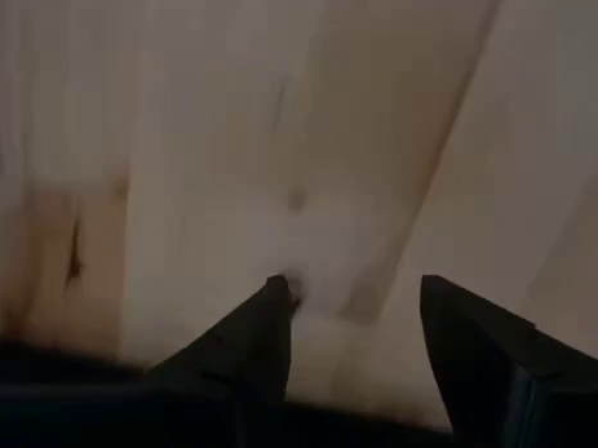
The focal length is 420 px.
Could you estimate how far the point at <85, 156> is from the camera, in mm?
~132 millimetres

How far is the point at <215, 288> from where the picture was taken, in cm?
~15.1 centimetres

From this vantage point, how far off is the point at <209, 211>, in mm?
~138 millimetres

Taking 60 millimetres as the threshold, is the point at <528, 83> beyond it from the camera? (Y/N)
Y

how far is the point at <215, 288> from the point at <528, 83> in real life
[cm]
~12.0 centimetres

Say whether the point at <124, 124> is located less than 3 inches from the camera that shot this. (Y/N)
N

